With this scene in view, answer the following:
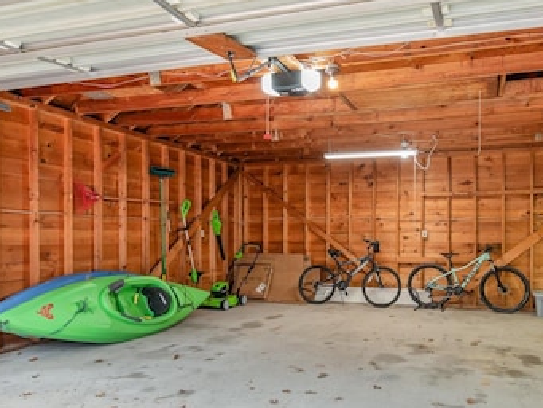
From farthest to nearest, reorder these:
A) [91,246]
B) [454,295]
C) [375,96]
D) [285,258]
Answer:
[285,258] > [454,295] > [91,246] > [375,96]

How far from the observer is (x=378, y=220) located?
796 cm

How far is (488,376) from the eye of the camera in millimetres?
3391

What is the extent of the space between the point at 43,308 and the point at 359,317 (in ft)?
13.2

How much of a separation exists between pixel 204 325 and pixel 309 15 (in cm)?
455

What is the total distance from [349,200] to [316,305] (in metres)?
2.10

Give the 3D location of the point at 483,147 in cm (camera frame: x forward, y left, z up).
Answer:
(710, -364, 95)

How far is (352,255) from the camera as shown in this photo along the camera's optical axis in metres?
7.99

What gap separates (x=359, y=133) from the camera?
21.8 ft

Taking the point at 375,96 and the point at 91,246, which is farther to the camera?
the point at 91,246

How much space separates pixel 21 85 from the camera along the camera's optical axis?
3.89 m

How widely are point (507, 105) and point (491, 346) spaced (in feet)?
8.78

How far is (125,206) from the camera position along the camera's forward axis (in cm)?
627

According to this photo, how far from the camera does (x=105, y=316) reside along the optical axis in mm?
4673

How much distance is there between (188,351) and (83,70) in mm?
2771

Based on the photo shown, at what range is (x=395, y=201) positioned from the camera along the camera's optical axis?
7.85 m

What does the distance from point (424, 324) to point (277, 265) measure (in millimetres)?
3378

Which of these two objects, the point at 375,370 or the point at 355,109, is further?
the point at 355,109

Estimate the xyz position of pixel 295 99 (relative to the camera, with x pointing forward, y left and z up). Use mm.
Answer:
(5121, -313, 1175)

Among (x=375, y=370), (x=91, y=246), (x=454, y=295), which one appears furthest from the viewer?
(x=454, y=295)

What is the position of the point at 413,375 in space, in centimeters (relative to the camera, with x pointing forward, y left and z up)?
(351, -124, -149)

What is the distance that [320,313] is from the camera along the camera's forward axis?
6765 mm

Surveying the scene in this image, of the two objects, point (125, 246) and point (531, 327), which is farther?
point (125, 246)
